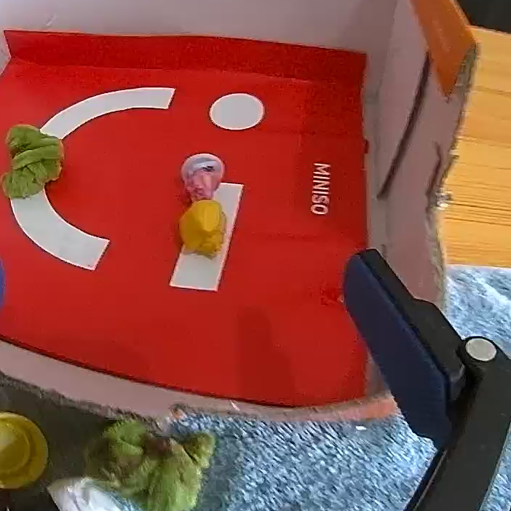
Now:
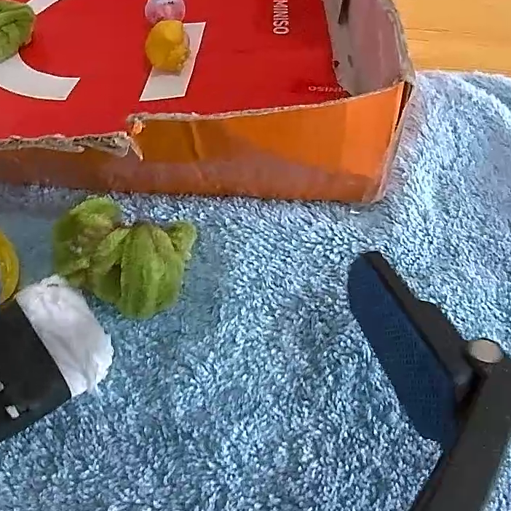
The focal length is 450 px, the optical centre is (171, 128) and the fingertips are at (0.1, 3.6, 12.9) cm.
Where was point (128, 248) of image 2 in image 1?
[156, 480]
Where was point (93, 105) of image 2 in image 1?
[122, 280]
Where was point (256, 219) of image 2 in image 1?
[270, 434]
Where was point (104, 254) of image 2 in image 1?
[134, 481]
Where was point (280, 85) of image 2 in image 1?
[313, 288]
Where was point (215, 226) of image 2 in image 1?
[232, 436]
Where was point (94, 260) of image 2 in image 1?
[125, 484]
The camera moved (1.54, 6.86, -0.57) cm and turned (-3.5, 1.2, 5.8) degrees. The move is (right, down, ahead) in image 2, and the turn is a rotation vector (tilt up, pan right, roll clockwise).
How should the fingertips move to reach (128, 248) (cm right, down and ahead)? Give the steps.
Same point in image 1: (156, 480)
Lens distortion: too large to triangulate
Depth by eye ≈ 11.9 cm
Right of the camera = (x − centre x) × depth / focal length = (128 − 171) × 11.9 / 450 = -1.1 cm
Down from the camera = (y − centre y) × depth / focal length = (248 − 128) × 11.9 / 450 = 3.2 cm
From the fingertips = (right, down, depth) − fingertips = (-1.1, 3.2, 11.9) − (0.1, 3.6, 12.9) = (-1.2, -0.4, -1.0) cm
Between the fingers? yes
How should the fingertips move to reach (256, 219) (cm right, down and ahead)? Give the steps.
Same point in image 1: (270, 434)
Lens distortion: too large to triangulate
Depth by eye ≈ 14.9 cm
Right of the camera = (x − centre x) × depth / focal length = (256 − 171) × 14.9 / 450 = 2.8 cm
Down from the camera = (y − centre y) × depth / focal length = (219 − 128) × 14.9 / 450 = 3.0 cm
From the fingertips = (right, down, depth) − fingertips = (2.8, 3.0, 14.9) − (0.1, 3.6, 12.9) = (2.7, -0.6, 2.0) cm
Between the fingers? no
